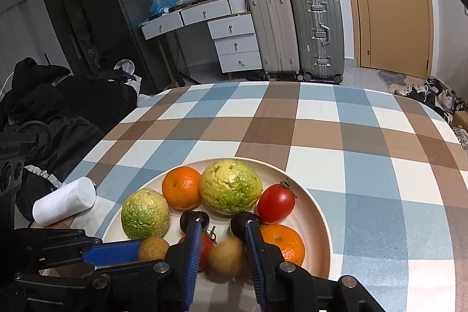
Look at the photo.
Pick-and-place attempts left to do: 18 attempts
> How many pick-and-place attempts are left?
18 attempts
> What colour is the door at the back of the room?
The door is a tan, wood-like brown.
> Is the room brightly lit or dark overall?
Fairly brightly lit
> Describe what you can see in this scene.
A plate of mixed fruit sits on a table covered with a checked cloth, with black gripper fingers reaching over it. A white cylindrical object lies to the left of the plate. Behind the table are suitcases, a white set of drawers and a door.
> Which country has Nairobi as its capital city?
Nairobi is the capital of Kenya.
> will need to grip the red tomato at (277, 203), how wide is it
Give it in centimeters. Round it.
about 4 centimeters
